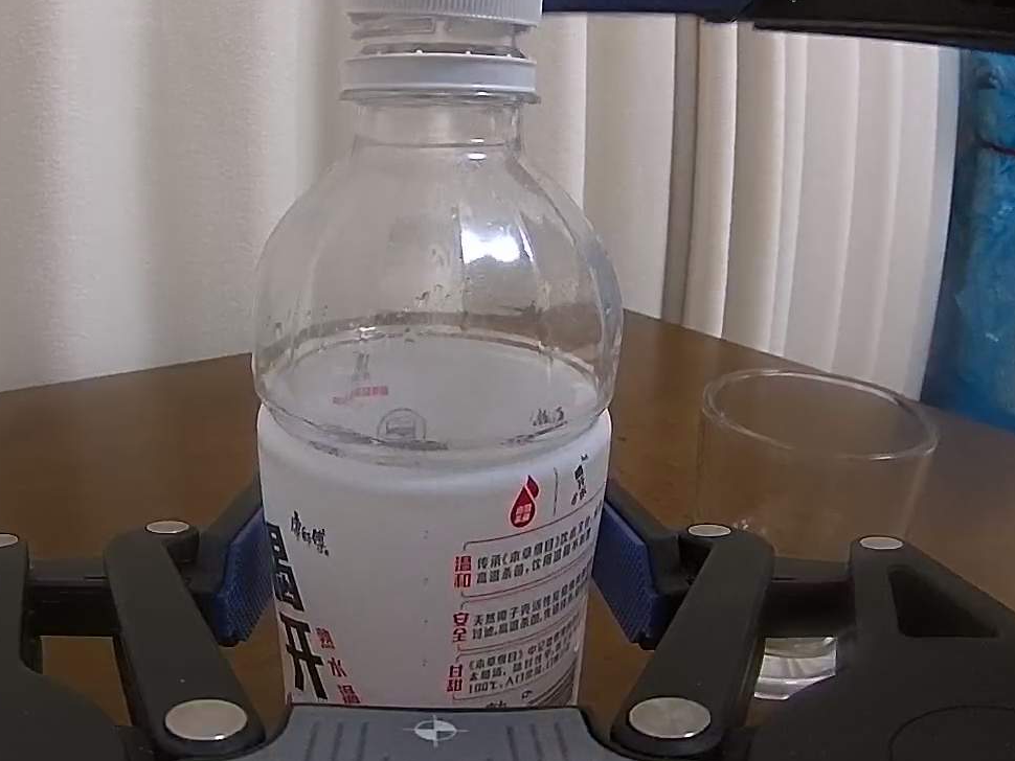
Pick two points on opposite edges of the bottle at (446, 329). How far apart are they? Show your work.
Real size ≈ 5.8 cm
Endpoints: (254, 326), (620, 333)
Size in pixels = sqrt((620 - 254)^2 + (333 - 326)^2) = 366 px
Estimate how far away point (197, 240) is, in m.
0.534
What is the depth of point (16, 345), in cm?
46.9
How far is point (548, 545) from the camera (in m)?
0.122
